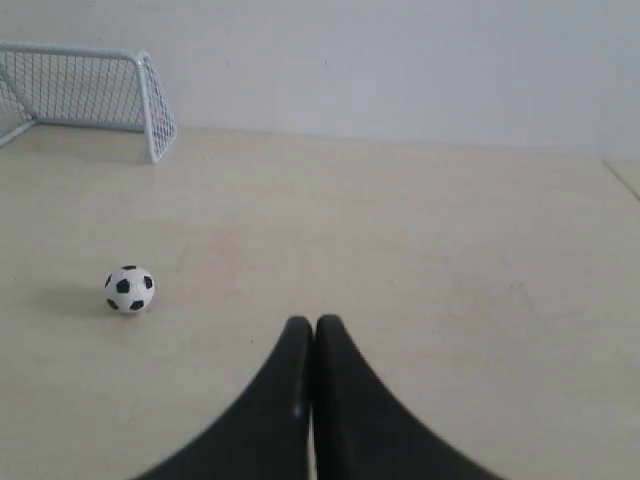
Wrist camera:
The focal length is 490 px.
Seen from the camera, of pixel (636, 285) and pixel (599, 161) the further one is pixel (599, 161).
Relative to the camera, pixel (151, 327) sits at a depth of 378 mm.
Looking through the camera, pixel (494, 56) is about 634 mm away.
Looking at pixel (325, 305) and pixel (266, 387), the camera sits closer to pixel (266, 387).
The range from the camera to pixel (636, 88) is 645 mm.
